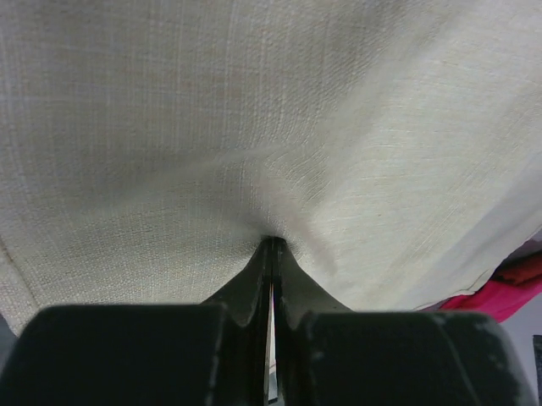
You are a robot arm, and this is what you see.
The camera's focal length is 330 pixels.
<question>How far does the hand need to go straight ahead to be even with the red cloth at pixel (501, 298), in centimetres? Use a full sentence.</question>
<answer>Measured along the approach axis, the fingertips are short of the red cloth at pixel (501, 298) by 10.1 centimetres.</answer>
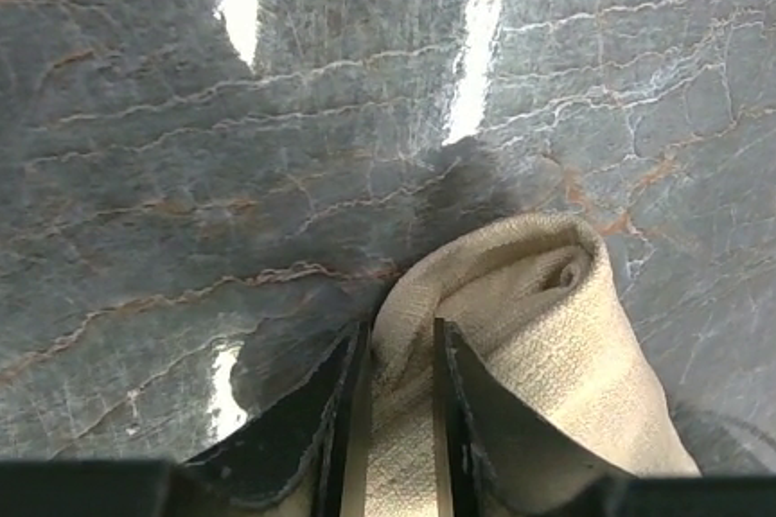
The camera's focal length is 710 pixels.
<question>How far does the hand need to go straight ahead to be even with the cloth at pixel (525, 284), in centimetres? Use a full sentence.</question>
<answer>Measured along the approach axis, the fingertips are short of the cloth at pixel (525, 284) by 1.1 centimetres.</answer>
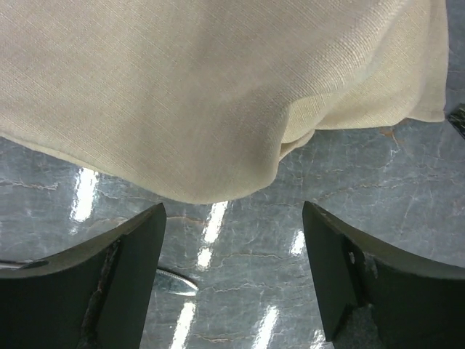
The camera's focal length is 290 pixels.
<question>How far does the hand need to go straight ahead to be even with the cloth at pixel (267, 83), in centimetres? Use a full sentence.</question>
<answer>Measured along the approach axis, the fingertips are short of the cloth at pixel (267, 83) by 2.9 centimetres.</answer>
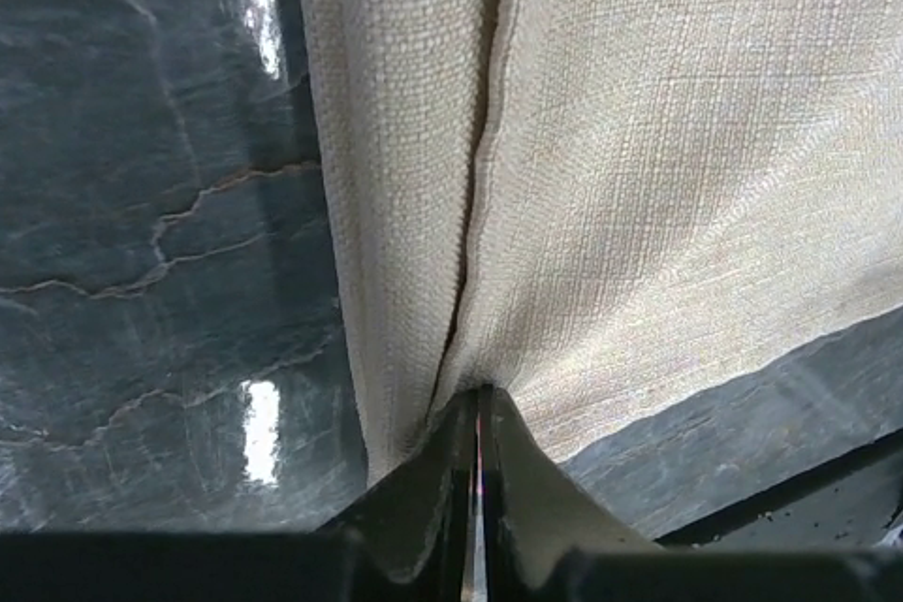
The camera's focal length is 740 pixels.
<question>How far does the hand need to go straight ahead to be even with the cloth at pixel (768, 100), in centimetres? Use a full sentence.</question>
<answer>Measured along the approach axis, the fingertips are short of the cloth at pixel (768, 100) by 4.0 centimetres.</answer>
